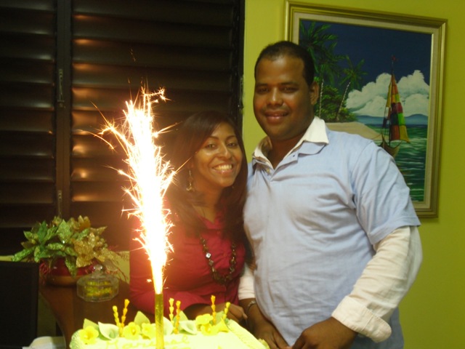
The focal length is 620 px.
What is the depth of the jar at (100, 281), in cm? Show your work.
Opposite edges: (76, 283), (118, 283)
Physical size ≈ 13.4 cm
Size in pixels = 118 − 76 = 42 px
Distance = focal length × physical size / size in pixels = 620 × 13.4 / 42 = 197.8 cm
